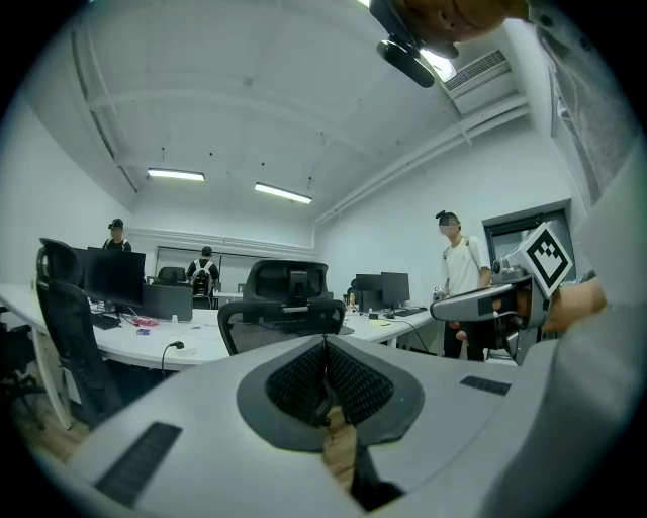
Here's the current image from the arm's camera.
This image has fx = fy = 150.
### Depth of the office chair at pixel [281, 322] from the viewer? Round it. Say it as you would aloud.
Fifty-one centimetres.

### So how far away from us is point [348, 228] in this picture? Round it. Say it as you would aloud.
Three hundred forty-eight centimetres.

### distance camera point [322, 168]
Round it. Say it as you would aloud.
Two hundred ninety-five centimetres.

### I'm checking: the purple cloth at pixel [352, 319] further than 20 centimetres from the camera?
Not in the image.

